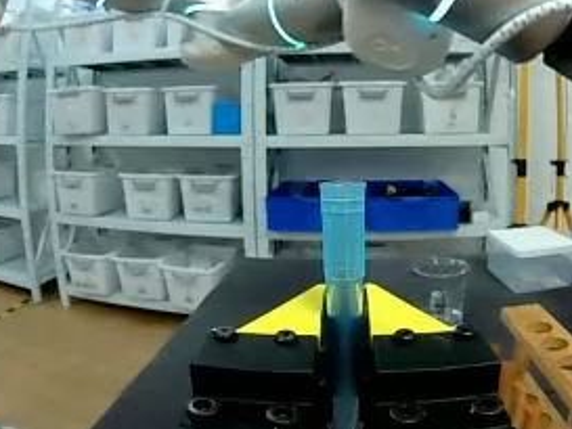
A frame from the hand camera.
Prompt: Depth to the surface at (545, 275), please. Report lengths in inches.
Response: roughly 22 inches

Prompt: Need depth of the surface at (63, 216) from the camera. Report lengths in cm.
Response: roughly 223 centimetres

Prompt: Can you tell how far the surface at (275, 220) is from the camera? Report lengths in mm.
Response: roughly 1977 millimetres

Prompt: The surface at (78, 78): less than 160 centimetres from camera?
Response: no

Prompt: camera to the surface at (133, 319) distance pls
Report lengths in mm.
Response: roughly 2260 millimetres

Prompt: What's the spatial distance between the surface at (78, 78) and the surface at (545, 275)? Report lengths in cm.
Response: roughly 274 centimetres

